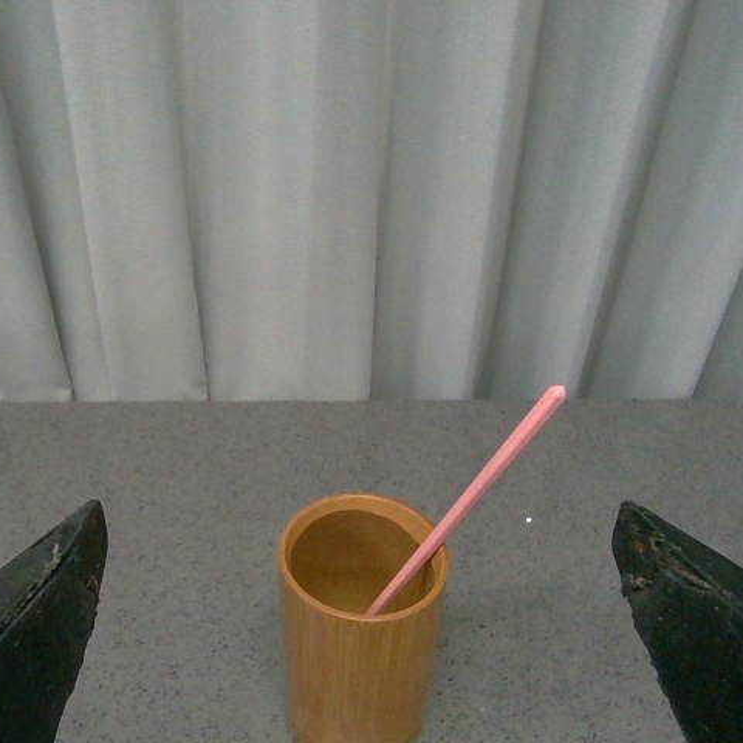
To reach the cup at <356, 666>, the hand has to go right.
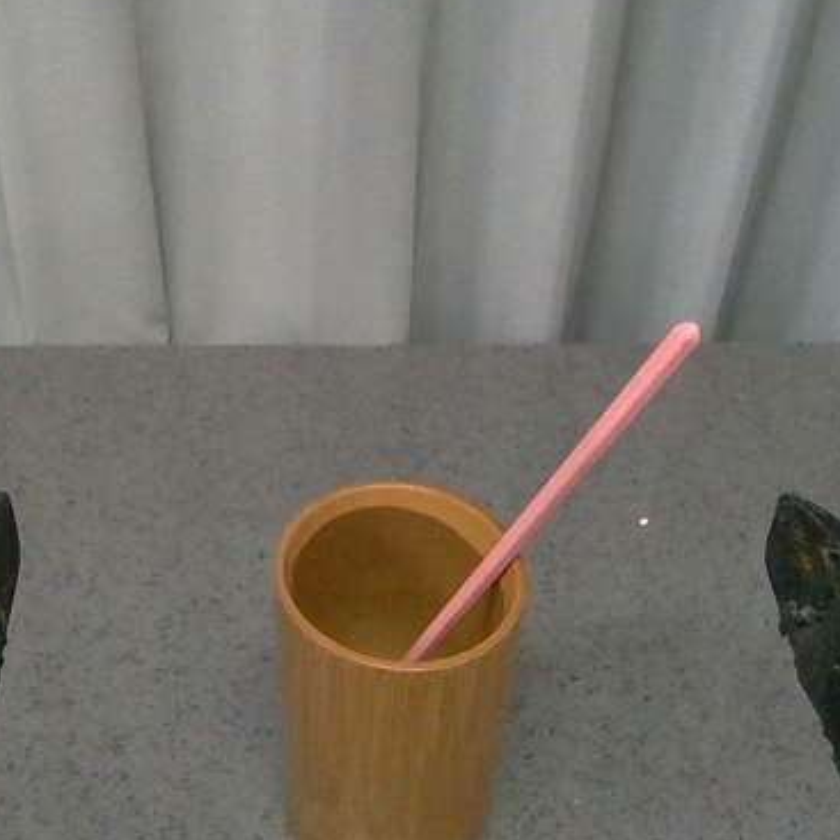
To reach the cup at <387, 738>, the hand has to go right.
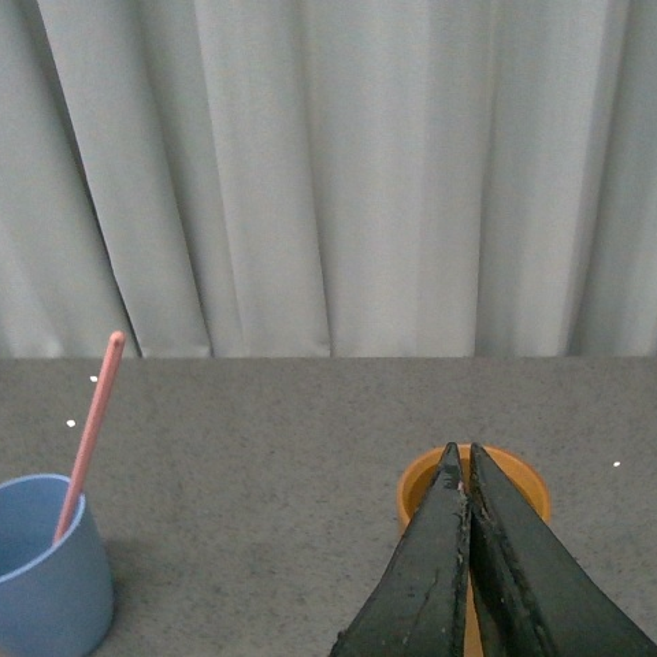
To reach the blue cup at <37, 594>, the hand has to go left.
